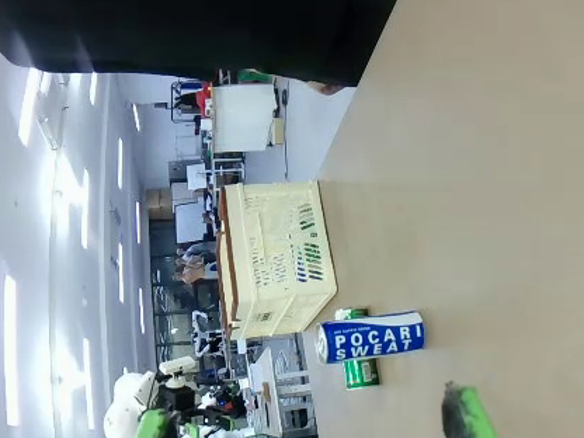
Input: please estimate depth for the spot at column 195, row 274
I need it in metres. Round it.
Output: 4.7 m
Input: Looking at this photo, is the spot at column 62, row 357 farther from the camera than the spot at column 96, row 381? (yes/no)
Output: No
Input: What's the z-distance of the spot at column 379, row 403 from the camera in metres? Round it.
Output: 0.7 m
